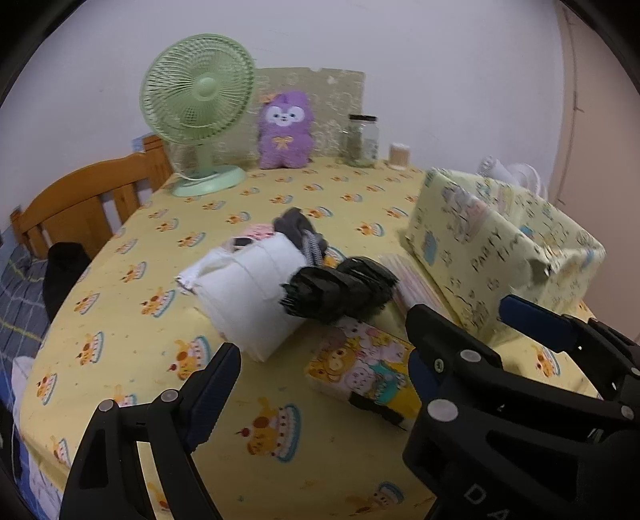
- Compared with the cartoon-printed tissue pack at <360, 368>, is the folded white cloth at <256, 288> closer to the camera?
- no
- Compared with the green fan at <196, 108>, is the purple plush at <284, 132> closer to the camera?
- no
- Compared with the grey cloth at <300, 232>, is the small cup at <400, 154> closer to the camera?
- no
